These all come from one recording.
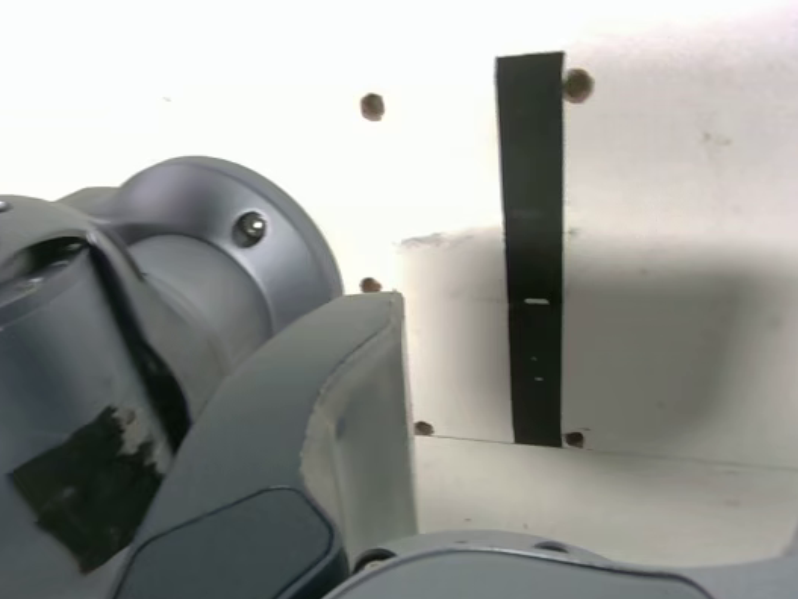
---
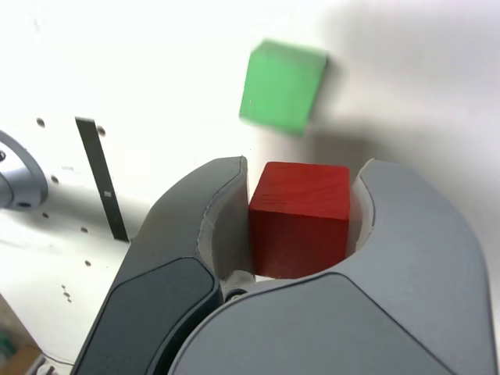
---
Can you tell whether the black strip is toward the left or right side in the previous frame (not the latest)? Right.
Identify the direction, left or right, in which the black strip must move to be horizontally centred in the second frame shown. Right.
